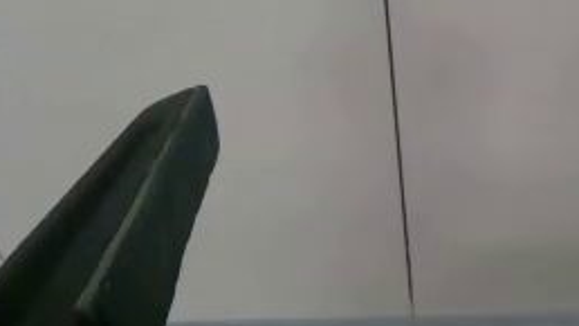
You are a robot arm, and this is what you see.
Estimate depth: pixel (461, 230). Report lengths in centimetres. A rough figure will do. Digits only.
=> 69
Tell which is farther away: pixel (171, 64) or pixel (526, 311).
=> pixel (526, 311)
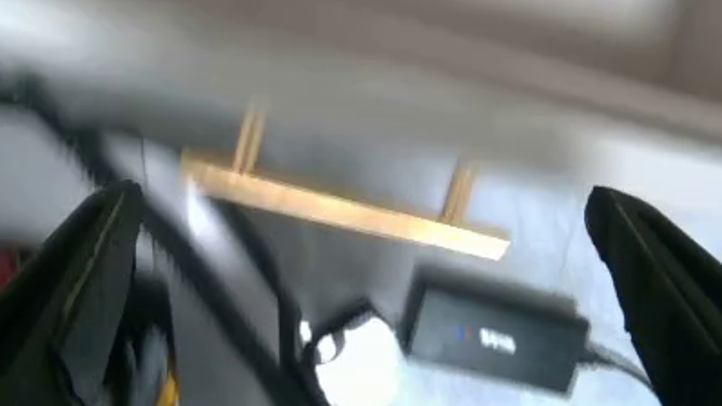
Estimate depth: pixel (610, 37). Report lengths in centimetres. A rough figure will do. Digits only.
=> 33
